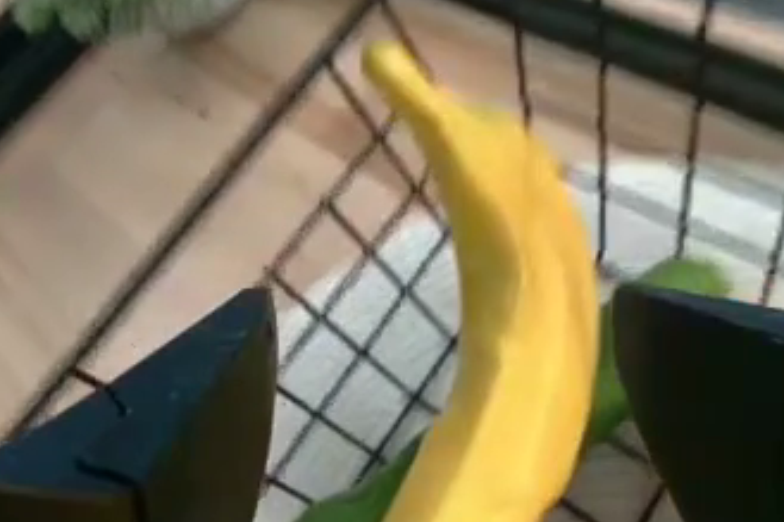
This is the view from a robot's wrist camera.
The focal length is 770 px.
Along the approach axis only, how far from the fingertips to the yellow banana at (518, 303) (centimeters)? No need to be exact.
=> Roughly 9cm ahead of the tips.
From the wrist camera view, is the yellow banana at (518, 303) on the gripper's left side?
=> no
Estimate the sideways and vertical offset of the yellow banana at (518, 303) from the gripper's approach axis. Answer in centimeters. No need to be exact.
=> Shift 3cm right and 5cm down.
